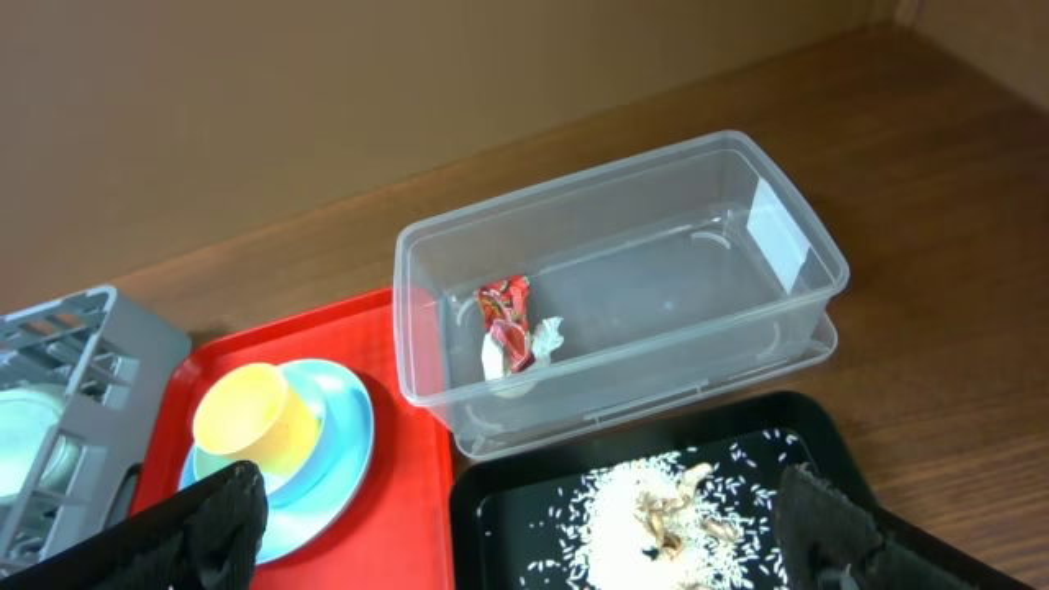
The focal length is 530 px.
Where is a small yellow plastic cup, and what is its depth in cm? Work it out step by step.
Location: (256, 425)
Edge pixels: (204, 397), (317, 435)
Apparent size = sqrt((317 - 204)**2 + (435 - 397)**2) = 119 px
Actual size ~ 9.3 cm
Depth = focal length * actual size / apparent size = 530 * 9.3 / 119 = 41.4 cm
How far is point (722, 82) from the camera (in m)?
0.662
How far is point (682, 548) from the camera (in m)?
0.355
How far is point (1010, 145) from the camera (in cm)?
50.0
